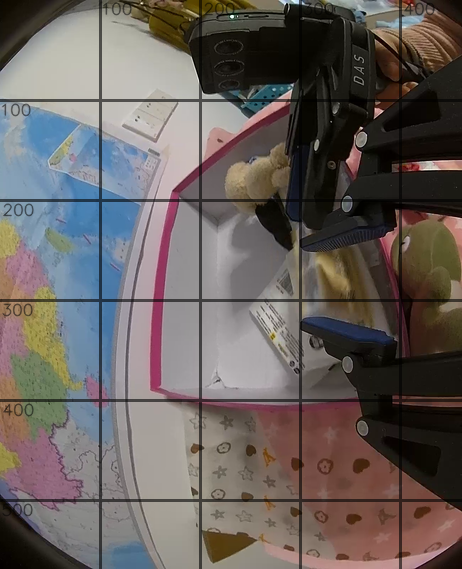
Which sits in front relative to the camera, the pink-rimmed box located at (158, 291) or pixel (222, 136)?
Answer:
the pink-rimmed box located at (158, 291)
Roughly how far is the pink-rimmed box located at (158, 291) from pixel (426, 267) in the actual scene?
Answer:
about 273 mm
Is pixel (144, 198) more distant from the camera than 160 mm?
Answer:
yes
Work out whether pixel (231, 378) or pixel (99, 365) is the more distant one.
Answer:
pixel (231, 378)
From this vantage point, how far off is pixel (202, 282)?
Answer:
about 314 mm
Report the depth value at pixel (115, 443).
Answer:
about 169 mm
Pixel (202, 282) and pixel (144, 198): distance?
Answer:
about 171 mm
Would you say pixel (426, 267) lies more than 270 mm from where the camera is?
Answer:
no
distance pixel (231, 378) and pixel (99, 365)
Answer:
about 167 mm
